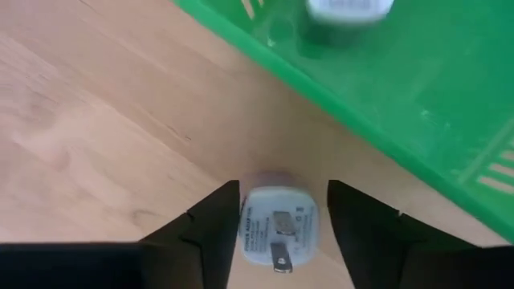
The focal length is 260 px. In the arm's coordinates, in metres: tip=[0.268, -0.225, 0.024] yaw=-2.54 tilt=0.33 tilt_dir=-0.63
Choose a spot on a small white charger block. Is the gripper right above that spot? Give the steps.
Small white charger block: at (279, 225)
Where the gripper would land: (283, 189)
Offset right in the image ~ -0.002 m
Offset up in the image ~ -0.012 m
Image right, in the arm's axes = (cos(yaw), sin(yaw)) = (cos(-2.54), sin(-2.54)) = (-0.824, -0.566)
Image up, in the arm's axes = (-sin(yaw), cos(yaw)) = (0.566, -0.824)
Move = offset right * image right + offset up * image up = -0.002 * (-0.824, -0.566) + (-0.012) * (0.566, -0.824) = (-0.005, 0.011) m
Target = tip + move = (0.268, -0.225) + (-0.005, 0.011) = (0.263, -0.214) m
Distance to move = sqrt((-0.005)**2 + 0.011**2) = 0.012 m
Lined up (within 0.02 m)? 0.012 < 0.02, so yes
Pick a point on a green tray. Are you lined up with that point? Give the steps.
Green tray: at (405, 75)
Where the gripper would land: (283, 189)
Offset right in the image ~ 0.055 m
Offset up in the image ~ 0.051 m
Image right, in the arm's axes = (cos(yaw), sin(yaw)) = (cos(-2.54), sin(-2.54)) = (-0.824, -0.566)
Image up, in the arm's axes = (-sin(yaw), cos(yaw)) = (0.566, -0.824)
Move = offset right * image right + offset up * image up = 0.055 * (-0.824, -0.566) + 0.051 * (0.566, -0.824) = (-0.016, -0.073) m
Target = tip + move = (0.268, -0.225) + (-0.016, -0.073) = (0.252, -0.298) m
Distance to move = sqrt((-0.016)**2 + (-0.073)**2) = 0.075 m
Lined up (within 0.02 m)? 0.075 >= 0.02, so no
